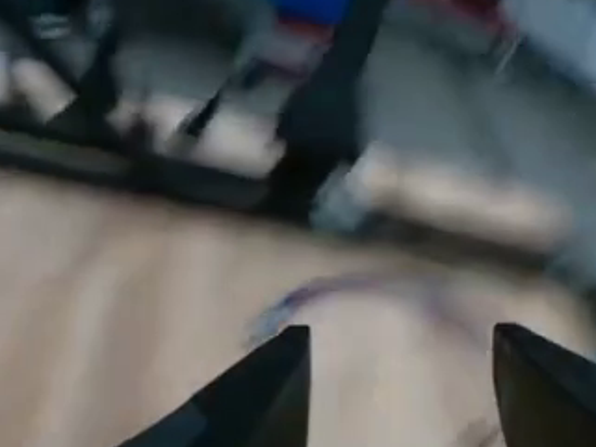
pixel (x=236, y=258) camera range (cm):
58.7
pixel (x=38, y=362) camera range (cm):
45.0
pixel (x=453, y=162) camera range (cm):
259.8
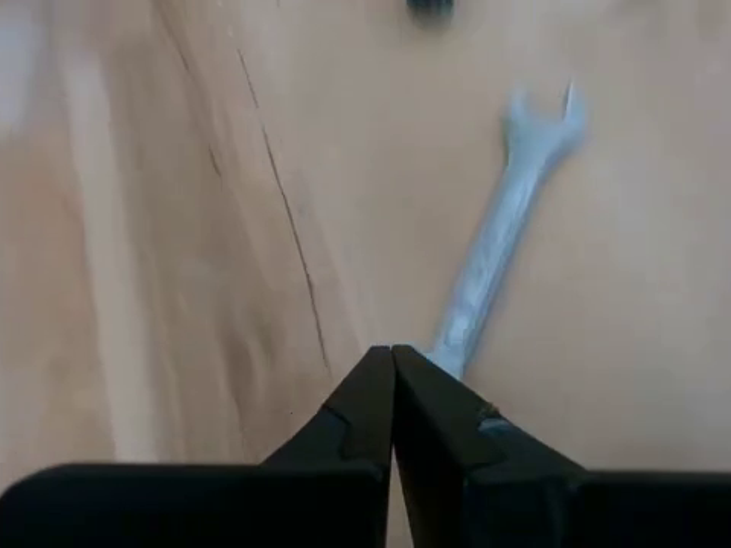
pixel (x=11, y=367) camera range (cm):
17.3
pixel (x=474, y=166) camera range (cm):
16.3
pixel (x=46, y=216) camera range (cm):
19.0
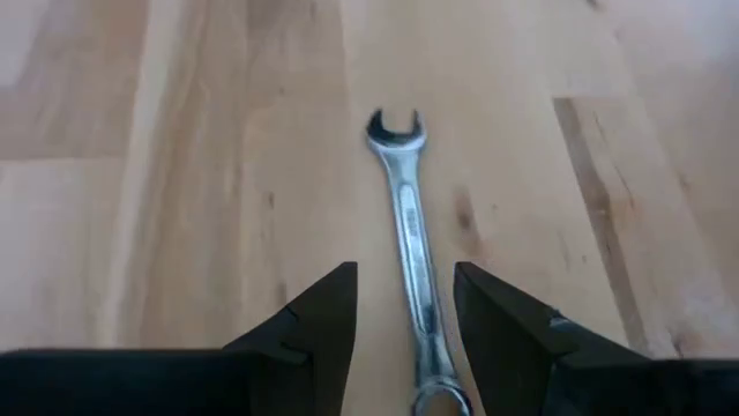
pixel (x=295, y=277) camera range (cm):
13.3
pixel (x=410, y=98) camera range (cm):
16.4
pixel (x=416, y=61) camera range (cm):
17.1
